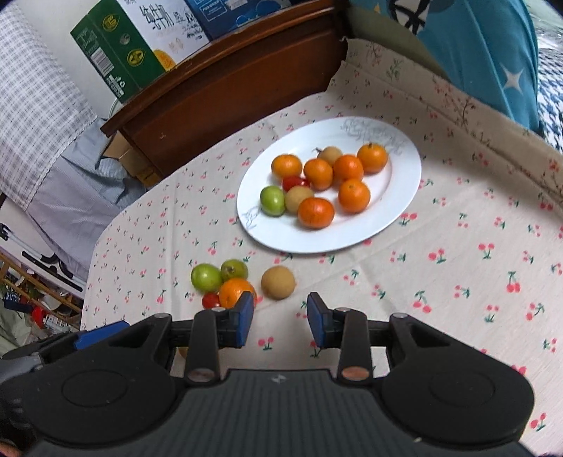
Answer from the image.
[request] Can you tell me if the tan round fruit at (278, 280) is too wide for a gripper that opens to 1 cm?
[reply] Yes
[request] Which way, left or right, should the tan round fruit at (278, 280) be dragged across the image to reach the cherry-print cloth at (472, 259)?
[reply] right
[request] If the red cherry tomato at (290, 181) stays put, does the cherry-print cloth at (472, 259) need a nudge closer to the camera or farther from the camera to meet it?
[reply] farther
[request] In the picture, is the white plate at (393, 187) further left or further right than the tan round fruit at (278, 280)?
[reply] right
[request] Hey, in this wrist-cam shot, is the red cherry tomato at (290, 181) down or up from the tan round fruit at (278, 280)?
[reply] up
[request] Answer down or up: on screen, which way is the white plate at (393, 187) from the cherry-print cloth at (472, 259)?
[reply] up
